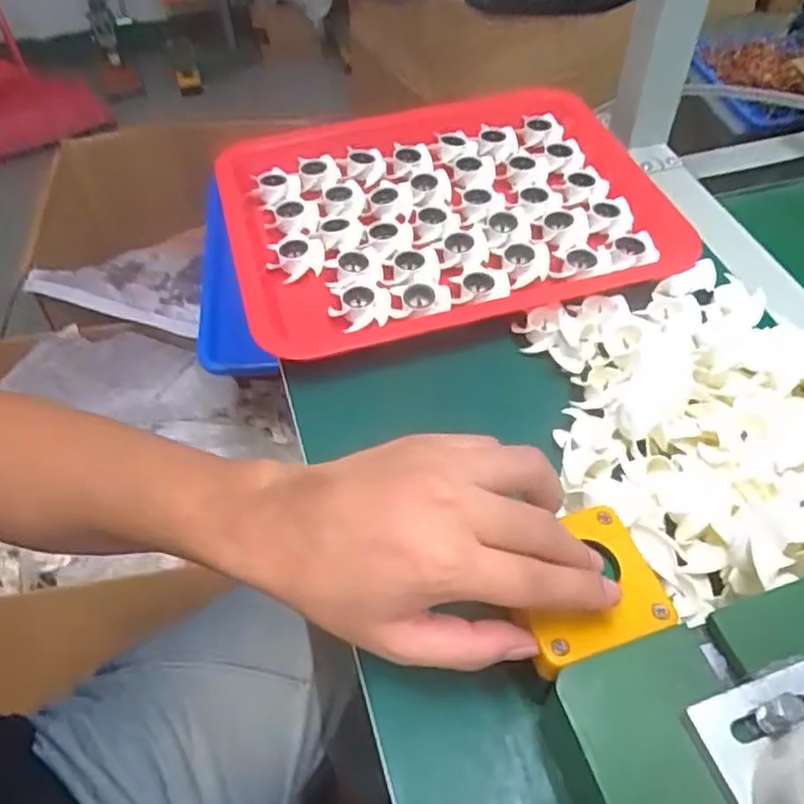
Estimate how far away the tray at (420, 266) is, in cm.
56.1
